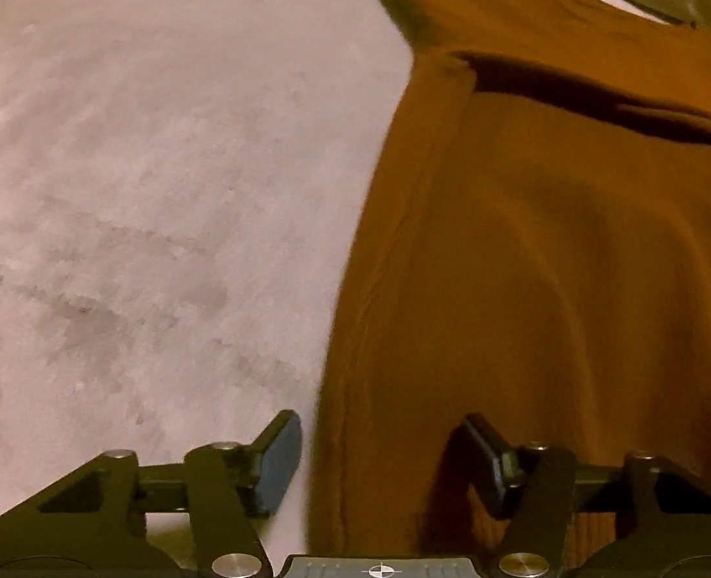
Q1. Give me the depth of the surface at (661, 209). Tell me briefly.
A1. Roughly 205mm from the viewpoint.

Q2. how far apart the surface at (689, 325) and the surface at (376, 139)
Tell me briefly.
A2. Estimated: 171mm.

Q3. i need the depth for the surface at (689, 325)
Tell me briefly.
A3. Around 173mm.

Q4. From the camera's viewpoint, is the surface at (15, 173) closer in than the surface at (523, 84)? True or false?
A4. True.

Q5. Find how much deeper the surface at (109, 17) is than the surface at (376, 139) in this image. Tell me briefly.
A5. The gap is 67mm.

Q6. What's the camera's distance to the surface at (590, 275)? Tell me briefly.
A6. 185mm, roughly.

